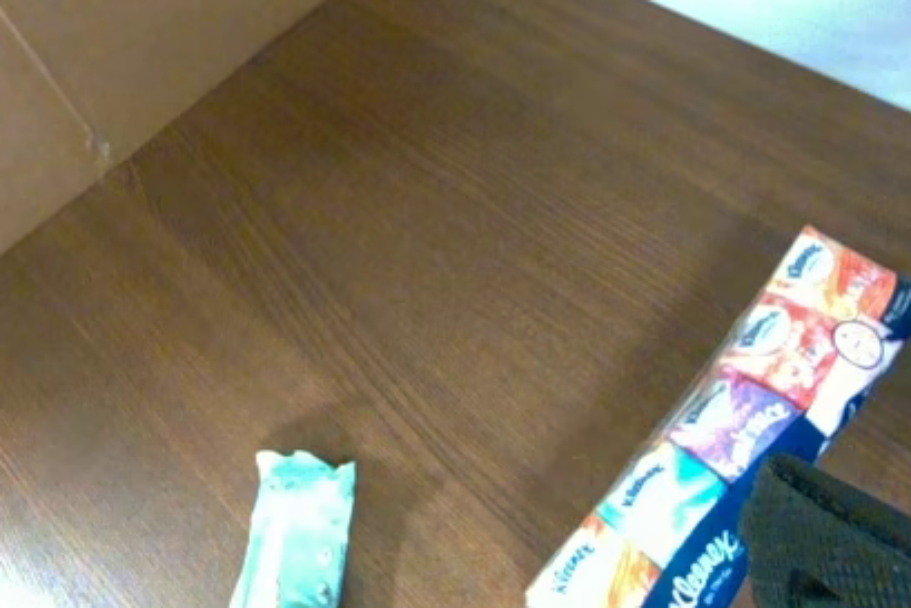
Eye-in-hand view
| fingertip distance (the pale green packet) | 322 mm |
